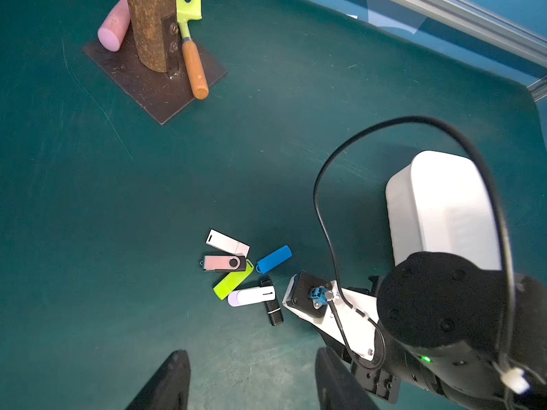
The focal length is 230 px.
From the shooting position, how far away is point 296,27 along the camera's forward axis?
0.43m

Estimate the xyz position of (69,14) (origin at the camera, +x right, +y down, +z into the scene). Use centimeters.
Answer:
(-27.9, -24.4, 30.0)

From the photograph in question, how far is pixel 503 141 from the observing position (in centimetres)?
54.6

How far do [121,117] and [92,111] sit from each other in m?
0.03

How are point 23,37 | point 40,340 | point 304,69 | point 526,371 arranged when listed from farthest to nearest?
point 304,69 > point 23,37 > point 40,340 > point 526,371

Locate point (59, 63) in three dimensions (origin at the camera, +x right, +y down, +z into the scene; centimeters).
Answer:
(-27.7, -17.2, 28.0)

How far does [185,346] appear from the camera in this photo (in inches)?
9.88

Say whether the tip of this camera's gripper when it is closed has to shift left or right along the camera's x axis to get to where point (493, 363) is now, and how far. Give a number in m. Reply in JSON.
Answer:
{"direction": "right", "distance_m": 0.109}

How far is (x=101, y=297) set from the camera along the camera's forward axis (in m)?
0.23

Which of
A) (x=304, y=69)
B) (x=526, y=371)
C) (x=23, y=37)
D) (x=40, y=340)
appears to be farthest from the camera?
(x=304, y=69)

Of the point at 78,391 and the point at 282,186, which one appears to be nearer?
the point at 78,391

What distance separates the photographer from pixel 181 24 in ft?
1.11

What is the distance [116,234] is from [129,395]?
16.3cm

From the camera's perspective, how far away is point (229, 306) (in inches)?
10.96

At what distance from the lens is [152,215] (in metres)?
0.27

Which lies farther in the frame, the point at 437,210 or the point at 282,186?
the point at 437,210

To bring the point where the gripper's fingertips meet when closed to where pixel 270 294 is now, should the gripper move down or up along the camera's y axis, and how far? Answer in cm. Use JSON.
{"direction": "down", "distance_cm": 5.3}

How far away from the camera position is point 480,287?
126 millimetres

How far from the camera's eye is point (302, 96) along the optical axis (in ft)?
1.30

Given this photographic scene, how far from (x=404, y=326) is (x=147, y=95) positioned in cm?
36.3

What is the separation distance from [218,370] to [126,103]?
0.34m

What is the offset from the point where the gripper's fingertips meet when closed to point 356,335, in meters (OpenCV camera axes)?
(0.082, 0.058, 0.119)

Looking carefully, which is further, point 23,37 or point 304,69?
point 304,69

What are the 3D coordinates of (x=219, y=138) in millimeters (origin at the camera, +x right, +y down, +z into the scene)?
(-79, -89, 329)

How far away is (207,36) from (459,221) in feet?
1.70

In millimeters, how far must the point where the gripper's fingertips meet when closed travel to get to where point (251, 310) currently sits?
207

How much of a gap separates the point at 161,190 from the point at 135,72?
0.532 feet
